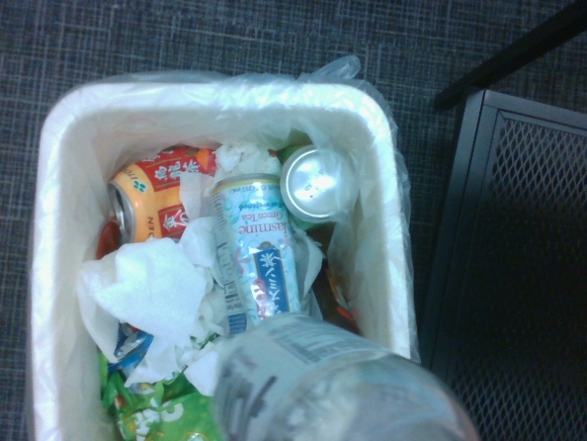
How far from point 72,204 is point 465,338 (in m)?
0.49

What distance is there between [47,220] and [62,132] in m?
0.06

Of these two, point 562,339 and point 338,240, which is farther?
point 562,339

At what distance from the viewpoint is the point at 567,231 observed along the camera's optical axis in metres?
0.74

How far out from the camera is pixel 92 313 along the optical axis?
18.22 inches

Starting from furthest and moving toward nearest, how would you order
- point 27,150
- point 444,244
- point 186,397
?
1. point 27,150
2. point 444,244
3. point 186,397

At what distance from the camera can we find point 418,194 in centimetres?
86.1

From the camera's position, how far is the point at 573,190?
2.436ft

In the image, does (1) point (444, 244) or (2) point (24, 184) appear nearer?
(1) point (444, 244)

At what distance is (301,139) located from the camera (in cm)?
46.1

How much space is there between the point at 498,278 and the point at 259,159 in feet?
1.23

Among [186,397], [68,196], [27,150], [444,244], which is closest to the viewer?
[68,196]

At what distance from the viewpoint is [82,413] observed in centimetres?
47.2

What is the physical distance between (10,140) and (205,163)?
46.5 cm

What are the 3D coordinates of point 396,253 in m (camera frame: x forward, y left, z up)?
(0.401, -0.069, -0.022)

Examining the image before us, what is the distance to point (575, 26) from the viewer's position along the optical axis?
0.52 m

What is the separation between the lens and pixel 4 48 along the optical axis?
84.6cm

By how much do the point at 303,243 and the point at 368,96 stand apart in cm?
14.5

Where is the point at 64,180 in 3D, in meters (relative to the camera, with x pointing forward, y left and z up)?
(0.403, 0.152, 0.027)

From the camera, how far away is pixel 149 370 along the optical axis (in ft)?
1.71

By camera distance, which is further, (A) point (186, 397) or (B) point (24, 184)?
(B) point (24, 184)

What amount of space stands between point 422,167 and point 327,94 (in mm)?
501

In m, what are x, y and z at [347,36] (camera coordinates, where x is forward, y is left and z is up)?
(0.860, -0.077, 0.265)
